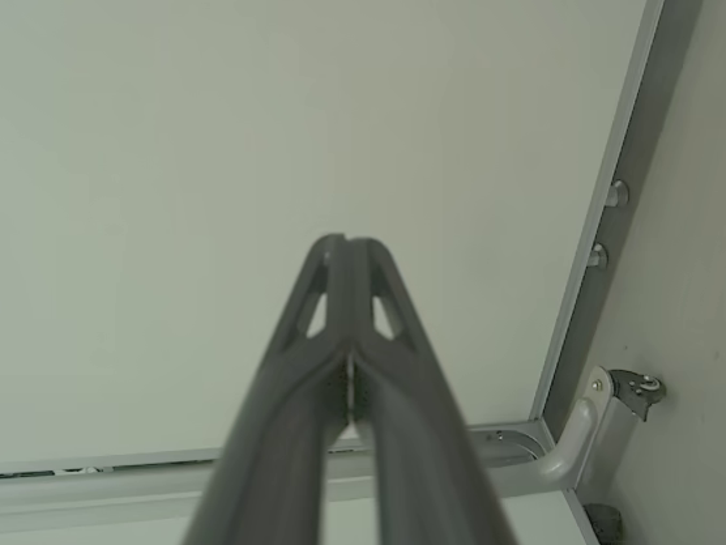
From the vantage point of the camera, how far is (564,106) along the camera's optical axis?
2.238ft

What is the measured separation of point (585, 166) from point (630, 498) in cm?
43.7

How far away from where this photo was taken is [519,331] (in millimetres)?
876

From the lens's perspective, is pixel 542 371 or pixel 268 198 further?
pixel 542 371

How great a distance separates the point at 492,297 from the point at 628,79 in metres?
0.307

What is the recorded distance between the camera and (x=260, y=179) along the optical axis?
2.263 ft

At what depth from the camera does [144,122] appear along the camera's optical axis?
628mm

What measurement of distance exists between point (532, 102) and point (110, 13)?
0.434 meters

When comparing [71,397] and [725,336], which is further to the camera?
[71,397]

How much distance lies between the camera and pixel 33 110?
1.973 ft

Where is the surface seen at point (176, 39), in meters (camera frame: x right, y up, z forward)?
(-0.178, 0.222, 0.586)

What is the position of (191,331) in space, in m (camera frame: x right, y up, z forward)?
(-0.212, -0.072, 0.797)

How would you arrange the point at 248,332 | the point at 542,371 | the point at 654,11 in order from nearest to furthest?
the point at 654,11, the point at 248,332, the point at 542,371

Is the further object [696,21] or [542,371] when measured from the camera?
[542,371]

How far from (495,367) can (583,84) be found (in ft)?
1.345

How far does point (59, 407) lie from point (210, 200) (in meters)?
0.367

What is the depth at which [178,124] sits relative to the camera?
637mm

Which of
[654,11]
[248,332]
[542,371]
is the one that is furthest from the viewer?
[542,371]

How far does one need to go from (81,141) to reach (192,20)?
0.565 feet

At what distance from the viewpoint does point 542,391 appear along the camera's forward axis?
0.950 metres

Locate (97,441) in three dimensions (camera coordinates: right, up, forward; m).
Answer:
(-0.360, -0.228, 0.877)

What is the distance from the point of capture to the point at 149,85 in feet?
1.994

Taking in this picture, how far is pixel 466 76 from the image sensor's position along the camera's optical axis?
2.129 ft
